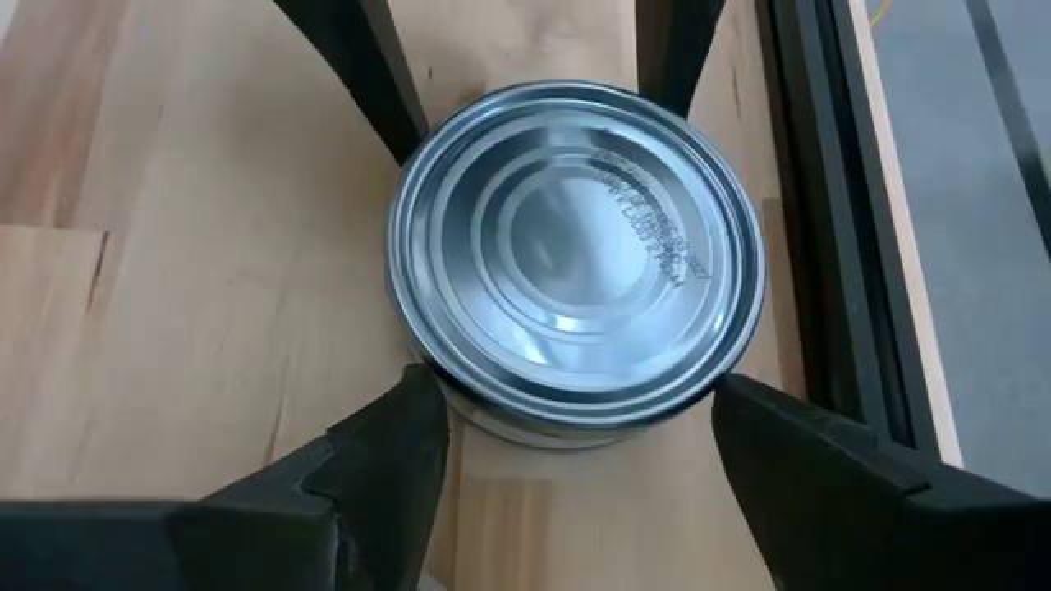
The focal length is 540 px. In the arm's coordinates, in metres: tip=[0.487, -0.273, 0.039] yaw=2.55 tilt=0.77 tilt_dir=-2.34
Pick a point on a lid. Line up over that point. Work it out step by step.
Lid: pixel (578, 268)
Going straight down, the gripper lands at: (584, 391)
Error right in the image: about -0.003 m
Error up in the image: about 0.023 m
Image right, in the arm's axes = (cos(yaw), sin(yaw)) = (cos(2.55), sin(2.55)) = (-0.830, 0.558)
Image up, in the arm's axes = (-sin(yaw), cos(yaw)) = (-0.558, -0.830)
Move = error right * image right + error up * image up = -0.003 * (-0.830, 0.558) + 0.023 * (-0.558, -0.830) = (-0.010, -0.021) m
Target = tip + move = (0.487, -0.273) + (-0.010, -0.021) = (0.477, -0.294) m
Distance to move = sqrt((-0.010)^2 + (-0.021)^2) = 0.023 m
Lined up to begin with (within 0.02 m)? 0.023 >= 0.02, so no
